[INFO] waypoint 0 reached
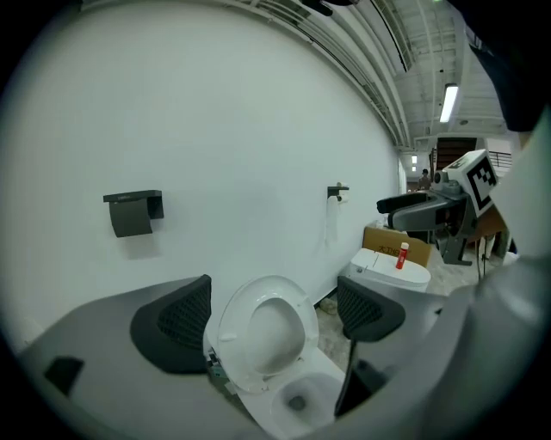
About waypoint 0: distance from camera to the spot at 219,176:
48.9 centimetres
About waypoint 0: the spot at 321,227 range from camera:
90.6 centimetres
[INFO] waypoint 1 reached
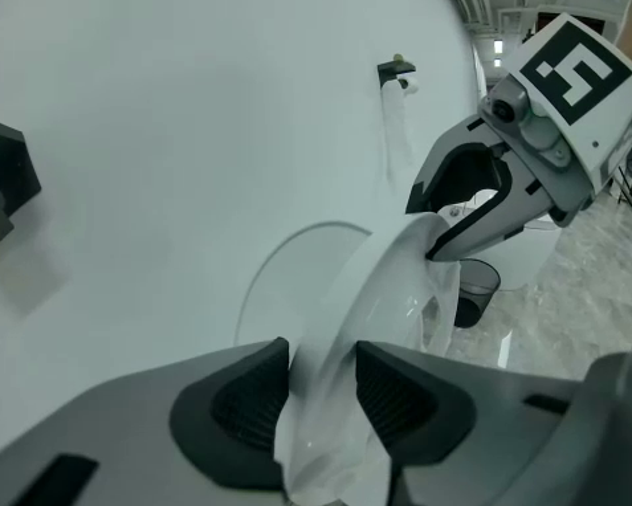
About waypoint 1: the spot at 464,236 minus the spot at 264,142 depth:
-26.8 centimetres
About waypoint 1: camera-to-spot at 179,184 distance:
30.2 centimetres
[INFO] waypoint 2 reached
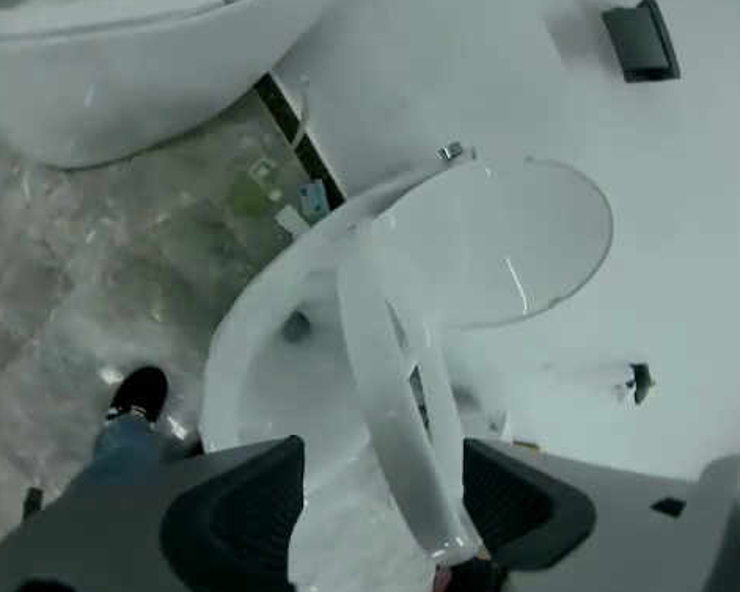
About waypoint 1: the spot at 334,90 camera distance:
47.0 centimetres
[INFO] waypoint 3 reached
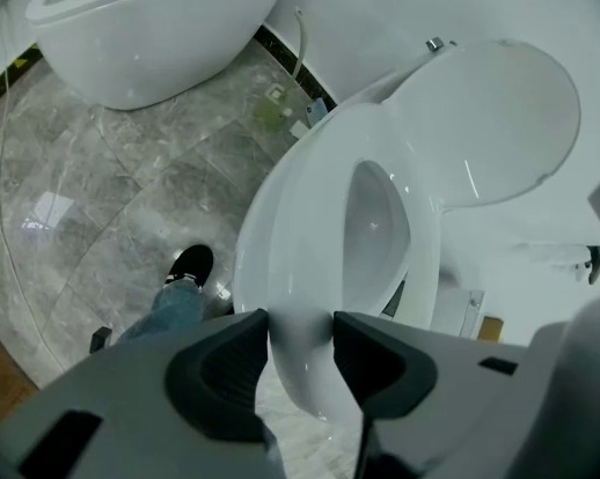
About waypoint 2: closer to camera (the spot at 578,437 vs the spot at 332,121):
the spot at 332,121
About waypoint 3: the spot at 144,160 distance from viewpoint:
40.2 centimetres
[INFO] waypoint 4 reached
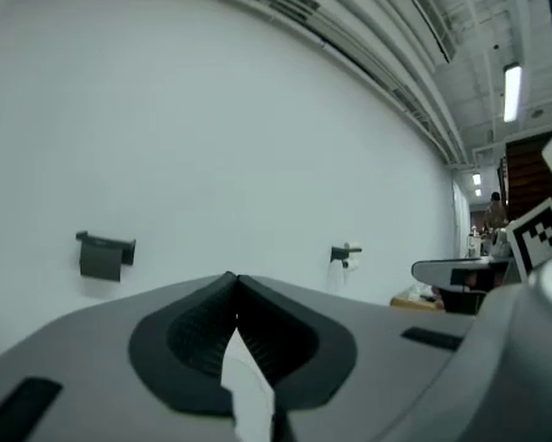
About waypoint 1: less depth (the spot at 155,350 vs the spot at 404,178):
the spot at 155,350
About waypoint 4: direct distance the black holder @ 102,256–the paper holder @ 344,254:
108.6 centimetres
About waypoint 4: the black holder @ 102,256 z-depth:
39.5 centimetres
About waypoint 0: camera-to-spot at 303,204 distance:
77.5 centimetres
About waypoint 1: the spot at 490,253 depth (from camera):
80.4 centimetres
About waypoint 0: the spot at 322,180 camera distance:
85.6 centimetres
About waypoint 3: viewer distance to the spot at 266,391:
61.1 centimetres
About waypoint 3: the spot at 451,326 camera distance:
69.8 centimetres
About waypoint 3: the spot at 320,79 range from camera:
62.3 centimetres
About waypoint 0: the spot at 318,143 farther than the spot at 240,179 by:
26.2 centimetres
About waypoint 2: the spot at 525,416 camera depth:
111.5 centimetres
